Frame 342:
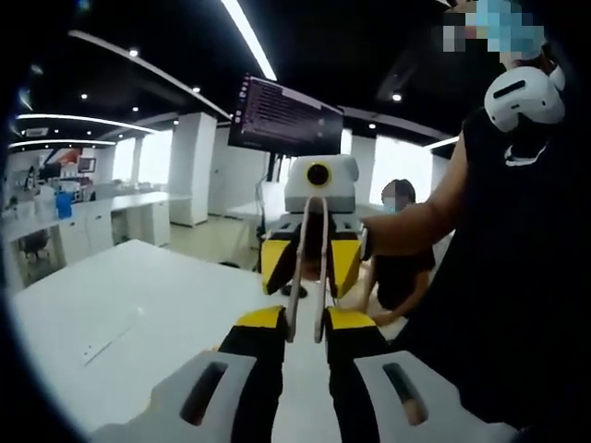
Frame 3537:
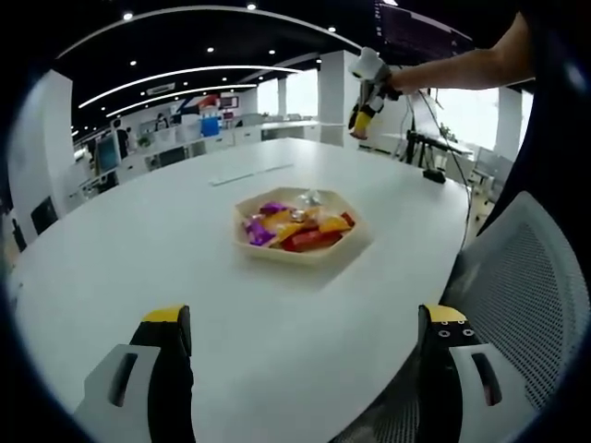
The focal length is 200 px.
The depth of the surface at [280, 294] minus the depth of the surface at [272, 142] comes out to -0.94 m.
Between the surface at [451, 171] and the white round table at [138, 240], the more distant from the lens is the surface at [451, 171].
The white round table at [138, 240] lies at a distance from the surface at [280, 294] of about 0.33 m.
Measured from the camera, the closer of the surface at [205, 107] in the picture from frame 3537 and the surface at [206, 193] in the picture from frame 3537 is the surface at [206, 193] in the picture from frame 3537.
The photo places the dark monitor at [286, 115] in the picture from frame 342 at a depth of 0.79 m.
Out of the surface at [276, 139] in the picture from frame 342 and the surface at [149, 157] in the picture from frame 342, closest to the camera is the surface at [276, 139] in the picture from frame 342.
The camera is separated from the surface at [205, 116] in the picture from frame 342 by 3.63 m.
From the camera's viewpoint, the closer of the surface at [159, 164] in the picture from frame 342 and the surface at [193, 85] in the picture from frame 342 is the surface at [193, 85] in the picture from frame 342.
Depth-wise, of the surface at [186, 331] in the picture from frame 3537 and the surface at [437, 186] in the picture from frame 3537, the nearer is the surface at [186, 331] in the picture from frame 3537.
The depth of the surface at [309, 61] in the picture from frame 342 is 2.26 m.
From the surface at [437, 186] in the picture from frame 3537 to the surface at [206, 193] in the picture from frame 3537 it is 0.72 m.
